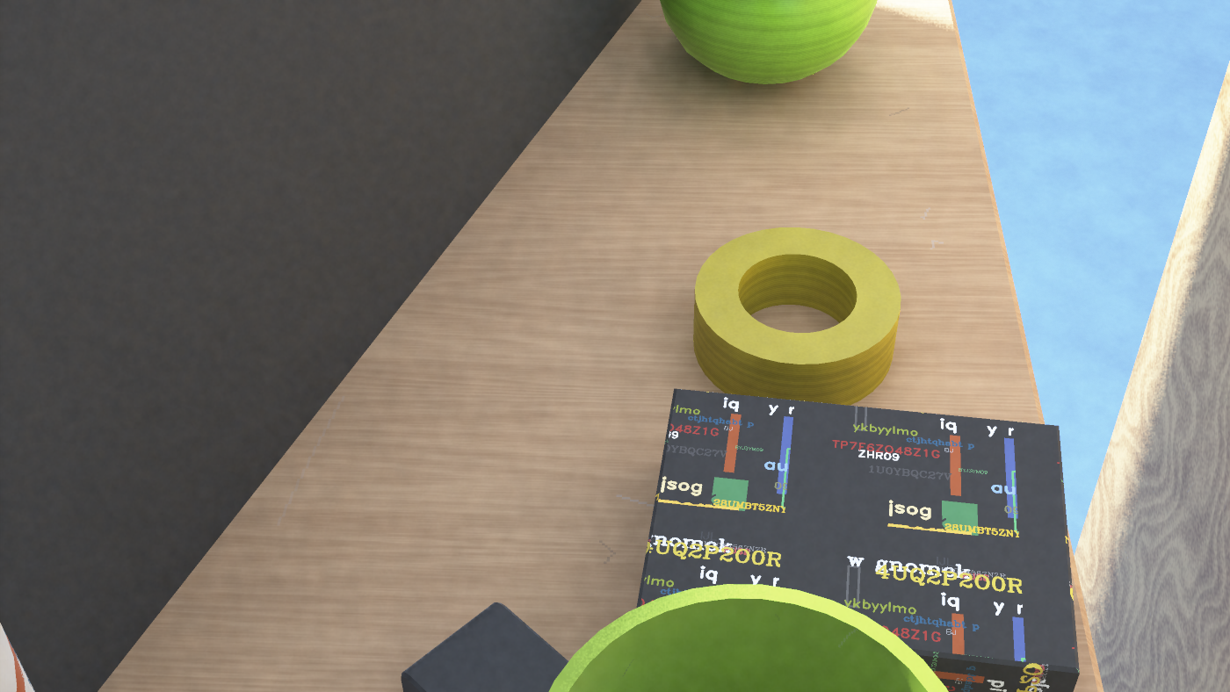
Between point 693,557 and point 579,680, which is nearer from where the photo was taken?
point 579,680

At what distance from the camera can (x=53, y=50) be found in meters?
0.272

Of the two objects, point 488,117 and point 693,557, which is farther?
point 488,117

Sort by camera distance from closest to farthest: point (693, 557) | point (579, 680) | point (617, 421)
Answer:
point (579, 680)
point (693, 557)
point (617, 421)

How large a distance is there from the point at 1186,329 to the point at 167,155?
771 millimetres

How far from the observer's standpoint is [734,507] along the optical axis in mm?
341

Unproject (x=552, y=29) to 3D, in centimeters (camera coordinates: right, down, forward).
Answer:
(-2.0, -10.1, 48.2)

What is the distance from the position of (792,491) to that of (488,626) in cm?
7.5

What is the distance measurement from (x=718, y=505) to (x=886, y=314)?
0.088m

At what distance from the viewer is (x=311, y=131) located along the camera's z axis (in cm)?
36.3

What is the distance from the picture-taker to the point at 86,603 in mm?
329

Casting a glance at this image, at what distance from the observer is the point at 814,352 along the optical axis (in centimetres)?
39.0

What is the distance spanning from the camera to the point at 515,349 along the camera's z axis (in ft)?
1.378

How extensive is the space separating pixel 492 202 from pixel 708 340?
0.331ft

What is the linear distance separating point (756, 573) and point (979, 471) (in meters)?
0.061

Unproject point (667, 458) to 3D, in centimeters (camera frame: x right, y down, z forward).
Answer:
(1.2, 2.6, 35.2)

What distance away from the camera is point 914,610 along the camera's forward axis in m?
0.320

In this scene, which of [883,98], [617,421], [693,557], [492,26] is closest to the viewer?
[693,557]

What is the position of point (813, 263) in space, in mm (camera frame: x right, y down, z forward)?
(55, -23, 420)

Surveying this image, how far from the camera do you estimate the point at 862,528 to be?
1.103 ft

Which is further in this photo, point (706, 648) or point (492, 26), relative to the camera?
point (492, 26)

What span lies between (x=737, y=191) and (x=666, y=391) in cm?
9.0

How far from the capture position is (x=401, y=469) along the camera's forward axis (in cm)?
38.9
